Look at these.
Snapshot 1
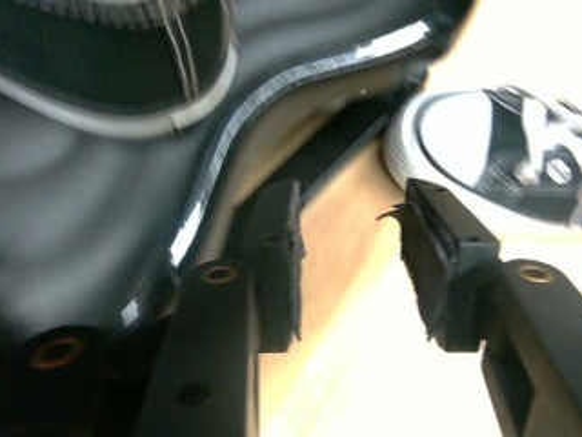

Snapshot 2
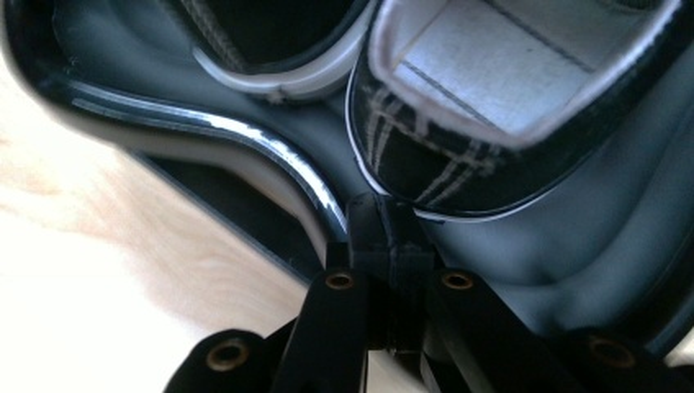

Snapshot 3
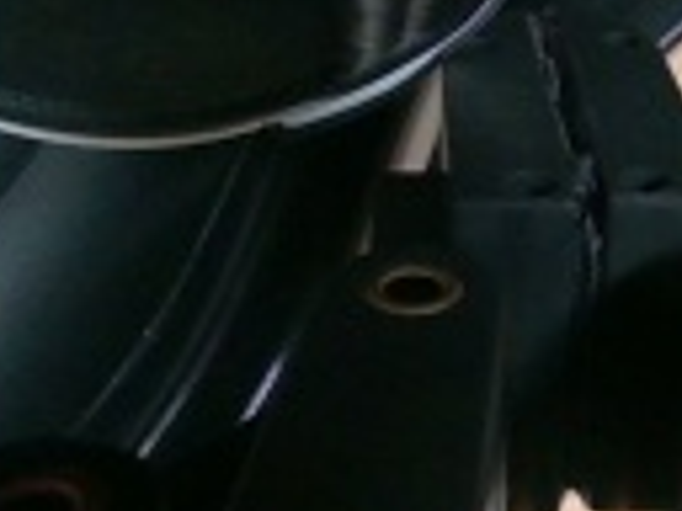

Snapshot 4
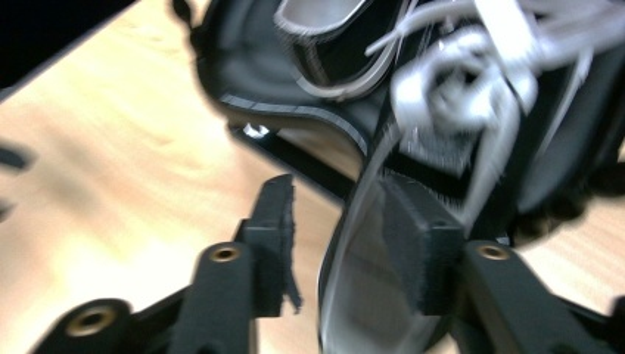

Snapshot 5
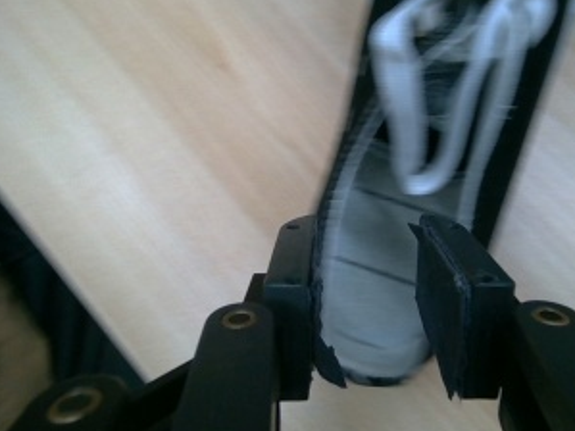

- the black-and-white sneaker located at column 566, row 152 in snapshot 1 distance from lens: 19.8 cm
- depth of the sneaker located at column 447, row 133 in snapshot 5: 13.7 cm
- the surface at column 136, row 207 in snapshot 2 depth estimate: 22.1 cm
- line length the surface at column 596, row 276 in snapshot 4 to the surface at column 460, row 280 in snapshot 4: 29.6 cm
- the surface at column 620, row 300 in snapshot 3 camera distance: 8.8 cm
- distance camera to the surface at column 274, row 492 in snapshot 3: 6.3 cm
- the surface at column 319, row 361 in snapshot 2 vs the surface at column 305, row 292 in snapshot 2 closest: the surface at column 319, row 361 in snapshot 2
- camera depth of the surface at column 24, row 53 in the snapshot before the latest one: 44.2 cm
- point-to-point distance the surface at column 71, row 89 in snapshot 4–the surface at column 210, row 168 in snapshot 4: 23.0 cm
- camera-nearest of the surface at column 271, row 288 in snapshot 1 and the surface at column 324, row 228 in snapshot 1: the surface at column 271, row 288 in snapshot 1
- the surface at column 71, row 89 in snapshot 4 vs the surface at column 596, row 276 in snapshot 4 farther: the surface at column 71, row 89 in snapshot 4
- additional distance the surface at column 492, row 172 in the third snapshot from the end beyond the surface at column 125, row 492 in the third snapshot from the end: 2.5 cm
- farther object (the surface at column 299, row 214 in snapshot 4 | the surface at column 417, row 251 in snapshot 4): the surface at column 299, row 214 in snapshot 4
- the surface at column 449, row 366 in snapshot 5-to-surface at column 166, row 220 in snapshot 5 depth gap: 11.8 cm
